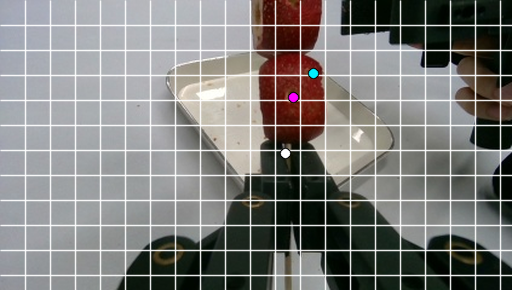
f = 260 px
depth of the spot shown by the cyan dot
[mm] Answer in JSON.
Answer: {"value_mm": 91}
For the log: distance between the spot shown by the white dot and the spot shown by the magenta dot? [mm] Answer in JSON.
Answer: {"value_mm": 22}
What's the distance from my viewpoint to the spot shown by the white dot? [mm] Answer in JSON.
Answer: {"value_mm": 100}
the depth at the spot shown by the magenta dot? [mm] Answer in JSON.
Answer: {"value_mm": 89}
